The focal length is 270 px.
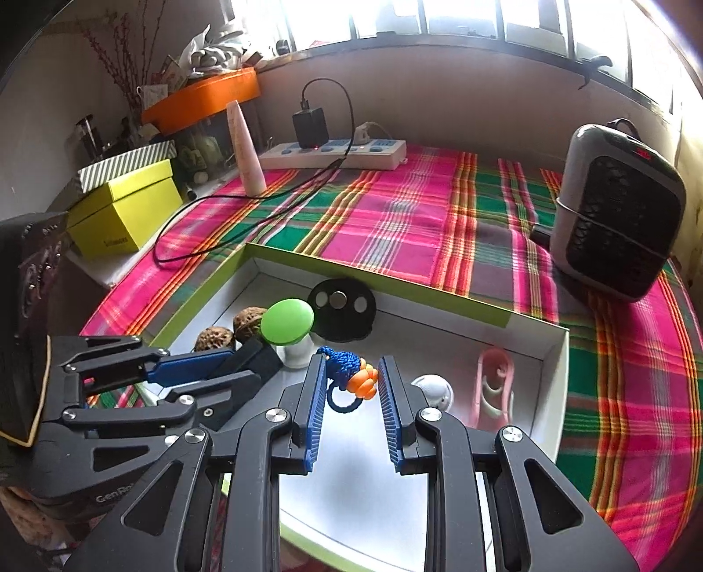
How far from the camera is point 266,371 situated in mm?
155

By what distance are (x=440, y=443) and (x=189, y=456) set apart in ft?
0.230

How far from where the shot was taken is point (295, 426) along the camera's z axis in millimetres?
75

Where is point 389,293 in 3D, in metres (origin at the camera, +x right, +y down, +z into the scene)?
(0.025, -0.001, 0.167)

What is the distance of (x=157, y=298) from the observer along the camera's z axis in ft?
0.792

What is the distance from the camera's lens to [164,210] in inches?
15.01

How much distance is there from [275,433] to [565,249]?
227mm

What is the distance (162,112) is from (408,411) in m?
0.632

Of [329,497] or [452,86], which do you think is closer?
[329,497]

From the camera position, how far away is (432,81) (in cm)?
35.3

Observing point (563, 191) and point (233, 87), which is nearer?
point (563, 191)

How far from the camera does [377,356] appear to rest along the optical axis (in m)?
0.162

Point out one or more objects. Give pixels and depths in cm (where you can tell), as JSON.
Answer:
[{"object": "pink plastic clip", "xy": [494, 387], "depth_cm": 12.2}, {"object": "grey fan heater", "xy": [615, 210]}, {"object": "small white round knob", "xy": [432, 391], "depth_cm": 11.3}, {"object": "orange bead", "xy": [352, 374], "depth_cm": 11.5}]

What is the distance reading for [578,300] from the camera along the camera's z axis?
0.160 meters

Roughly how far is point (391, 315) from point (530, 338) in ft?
0.303

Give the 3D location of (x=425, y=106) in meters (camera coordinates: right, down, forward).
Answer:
(0.138, -0.344, 0.392)

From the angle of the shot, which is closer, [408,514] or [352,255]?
[408,514]

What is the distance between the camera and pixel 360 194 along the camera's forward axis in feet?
0.998
